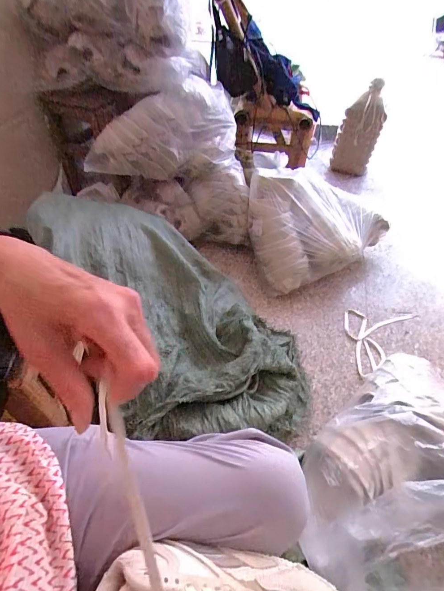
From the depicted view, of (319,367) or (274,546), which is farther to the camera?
(319,367)

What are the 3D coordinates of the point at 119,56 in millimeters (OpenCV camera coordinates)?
(-255, -595, 837)

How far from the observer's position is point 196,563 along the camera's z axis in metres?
0.288

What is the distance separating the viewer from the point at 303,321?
41.36 inches

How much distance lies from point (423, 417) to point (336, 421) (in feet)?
0.525

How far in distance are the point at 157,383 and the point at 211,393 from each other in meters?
0.125

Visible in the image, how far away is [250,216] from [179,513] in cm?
92.5

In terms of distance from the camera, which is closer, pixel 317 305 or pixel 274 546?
pixel 274 546

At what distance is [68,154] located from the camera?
1.123 m

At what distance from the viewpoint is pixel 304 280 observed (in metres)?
1.056

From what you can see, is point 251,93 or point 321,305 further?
point 251,93

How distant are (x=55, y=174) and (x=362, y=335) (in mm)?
1136

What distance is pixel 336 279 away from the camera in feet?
3.788

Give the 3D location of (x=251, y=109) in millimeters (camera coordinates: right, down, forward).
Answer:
(116, -733, 1330)

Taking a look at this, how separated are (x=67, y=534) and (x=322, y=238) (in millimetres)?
992

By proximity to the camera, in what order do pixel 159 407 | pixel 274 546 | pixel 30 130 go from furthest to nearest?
pixel 30 130 → pixel 159 407 → pixel 274 546

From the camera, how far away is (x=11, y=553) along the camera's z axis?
0.863ft

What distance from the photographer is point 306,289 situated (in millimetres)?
1122

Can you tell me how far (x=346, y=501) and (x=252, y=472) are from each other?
14.69 inches

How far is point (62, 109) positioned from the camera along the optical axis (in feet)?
3.209

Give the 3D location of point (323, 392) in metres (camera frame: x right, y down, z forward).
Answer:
(0.265, 0.256, 0.882)

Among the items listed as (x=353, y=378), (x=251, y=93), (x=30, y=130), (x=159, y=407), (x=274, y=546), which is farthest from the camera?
(x=251, y=93)

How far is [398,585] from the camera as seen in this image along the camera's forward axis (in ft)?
1.925
